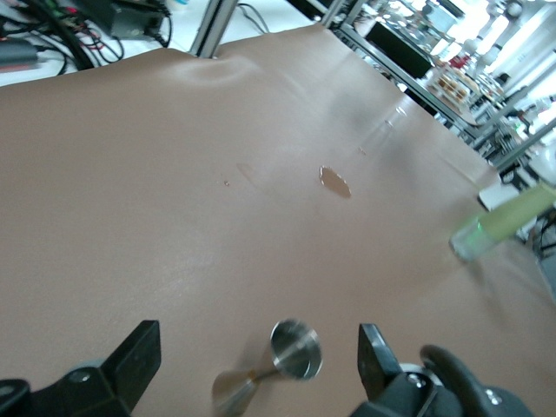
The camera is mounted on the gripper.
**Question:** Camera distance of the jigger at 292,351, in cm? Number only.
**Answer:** 26.8

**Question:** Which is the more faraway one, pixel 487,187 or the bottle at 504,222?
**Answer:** pixel 487,187

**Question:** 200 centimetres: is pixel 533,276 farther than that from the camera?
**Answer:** no

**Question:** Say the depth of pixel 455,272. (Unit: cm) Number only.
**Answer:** 75.5

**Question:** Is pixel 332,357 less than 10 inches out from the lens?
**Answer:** no

